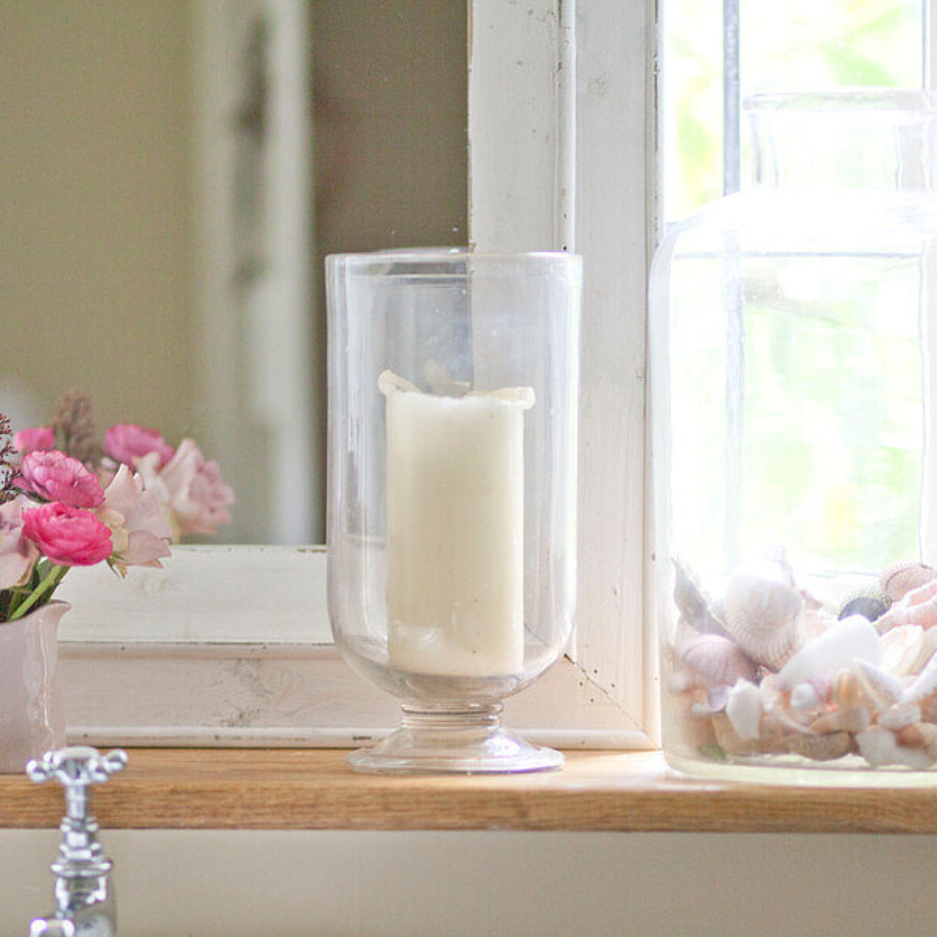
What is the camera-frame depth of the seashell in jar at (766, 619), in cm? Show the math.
Edges: (771, 567), (771, 671)
Real span parallel to the image plane ≈ 5.4 cm
Span in pixels = 671 - 567 = 104 px
Focal length ≈ 3520 px
Distance = focal length × real span / span in pixels = 3520 × 5.4 / 104 = 182.8 cm
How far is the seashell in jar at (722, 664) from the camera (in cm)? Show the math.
Edges: (679, 665), (757, 665)
Real span parallel to the image plane ≈ 4.1 cm
Span in pixels = 757 - 679 = 78 px
Distance = focal length × real span / span in pixels = 3520 × 4.1 / 78 = 185.0 cm
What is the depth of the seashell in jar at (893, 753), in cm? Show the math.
Edges: (856, 734), (924, 769)
Real span parallel to the image plane ≈ 3.9 cm
Span in pixels = √((924 - 856)² + (769 - 734)²) = 76 px
Distance = focal length × real span / span in pixels = 3520 × 3.9 / 76 = 180.6 cm
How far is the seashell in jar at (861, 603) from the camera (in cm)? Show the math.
Edges: (838, 618), (880, 589)
Real span parallel to the image plane ≈ 2.7 cm
Span in pixels = √((880 - 838)² + (618 - 589)²) = 51 px
Distance = focal length × real span / span in pixels = 3520 × 2.7 / 51 = 186.4 cm
